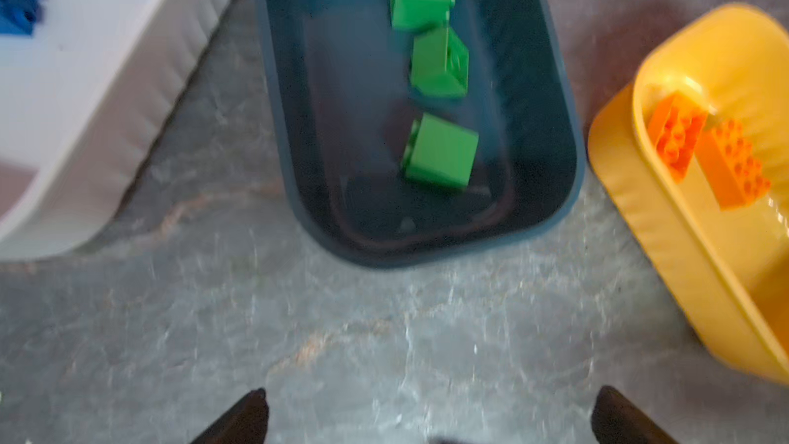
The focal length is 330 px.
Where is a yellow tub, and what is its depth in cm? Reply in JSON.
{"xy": [783, 274], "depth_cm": 28.7}
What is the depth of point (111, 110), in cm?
15.6
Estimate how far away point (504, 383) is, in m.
0.23
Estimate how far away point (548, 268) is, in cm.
24.8
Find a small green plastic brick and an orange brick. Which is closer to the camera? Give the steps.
Small green plastic brick: at (442, 143), depth ≈ 21.0 cm
Orange brick: at (731, 168), depth ≈ 26.9 cm
Comparison: 21.0 < 26.9
Closer: small green plastic brick
